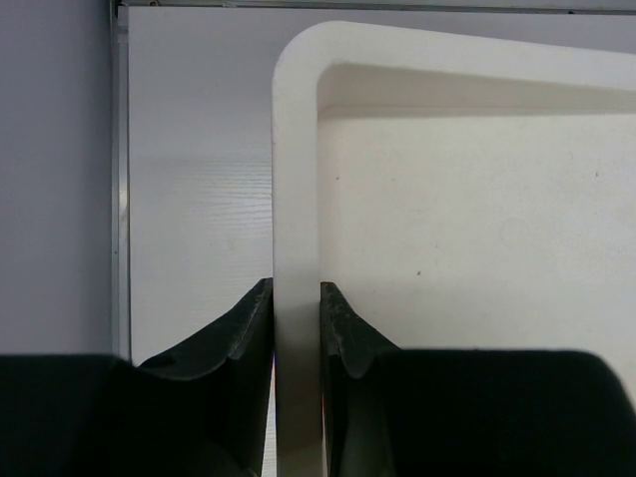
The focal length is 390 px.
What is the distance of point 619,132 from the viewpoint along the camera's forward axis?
17.7 centimetres

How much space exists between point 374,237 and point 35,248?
0.30 metres

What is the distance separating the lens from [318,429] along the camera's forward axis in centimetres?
11.9

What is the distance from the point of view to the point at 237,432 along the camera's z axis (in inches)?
2.76

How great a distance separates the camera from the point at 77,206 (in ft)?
1.24

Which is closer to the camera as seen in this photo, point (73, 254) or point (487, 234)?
point (487, 234)

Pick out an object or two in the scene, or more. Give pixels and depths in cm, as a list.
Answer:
- white cabinet (295,150): 12.3 cm

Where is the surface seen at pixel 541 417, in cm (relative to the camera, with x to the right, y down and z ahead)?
(1.7, 1.4, 3.0)

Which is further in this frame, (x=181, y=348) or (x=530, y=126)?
(x=530, y=126)

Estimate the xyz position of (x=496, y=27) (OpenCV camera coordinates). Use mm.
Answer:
(194, -229, 425)

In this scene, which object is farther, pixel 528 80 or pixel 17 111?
pixel 17 111

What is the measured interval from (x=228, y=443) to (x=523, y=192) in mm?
159

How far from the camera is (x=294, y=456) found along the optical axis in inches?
4.61

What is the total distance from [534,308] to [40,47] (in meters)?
0.42

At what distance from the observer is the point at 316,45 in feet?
0.42

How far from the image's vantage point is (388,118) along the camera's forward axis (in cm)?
16.1

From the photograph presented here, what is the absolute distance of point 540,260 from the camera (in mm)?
171

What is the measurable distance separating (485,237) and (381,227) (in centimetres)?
4.6
